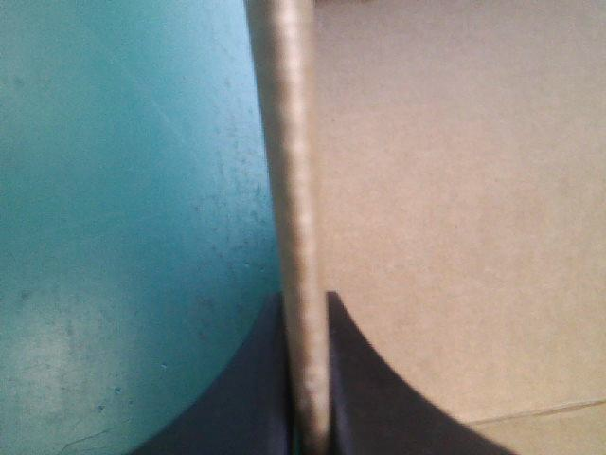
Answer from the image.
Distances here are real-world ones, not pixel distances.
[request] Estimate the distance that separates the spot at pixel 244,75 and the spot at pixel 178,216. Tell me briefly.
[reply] About 3.9 inches apart.
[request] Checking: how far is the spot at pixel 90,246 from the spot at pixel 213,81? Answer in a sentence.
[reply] My estimate is 5.0 inches.
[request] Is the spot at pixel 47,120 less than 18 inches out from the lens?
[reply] yep
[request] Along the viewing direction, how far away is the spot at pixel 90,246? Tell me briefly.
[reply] About 11.1 inches from the camera.
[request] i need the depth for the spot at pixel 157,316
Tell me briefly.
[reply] Looks like 11.0 inches.
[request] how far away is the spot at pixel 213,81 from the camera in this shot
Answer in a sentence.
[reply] That's 11.8 inches.
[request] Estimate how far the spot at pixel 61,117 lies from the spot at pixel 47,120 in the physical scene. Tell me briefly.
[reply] Straight line: 0.3 inches.
